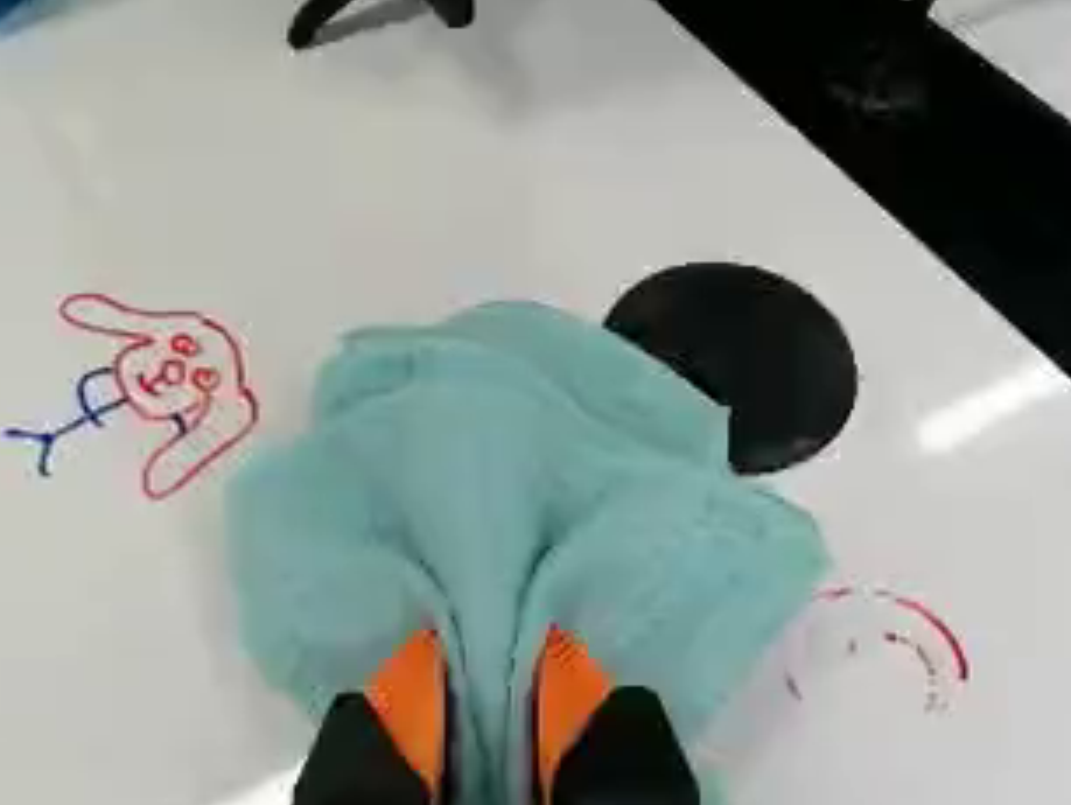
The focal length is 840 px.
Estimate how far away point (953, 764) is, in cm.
23.2
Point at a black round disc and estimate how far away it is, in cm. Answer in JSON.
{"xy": [747, 334], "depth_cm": 29.7}
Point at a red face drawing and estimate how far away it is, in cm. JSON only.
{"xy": [180, 369], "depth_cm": 30.1}
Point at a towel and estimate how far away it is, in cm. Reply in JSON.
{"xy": [505, 474], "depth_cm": 19.9}
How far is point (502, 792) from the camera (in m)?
0.161
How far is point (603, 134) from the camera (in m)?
0.345
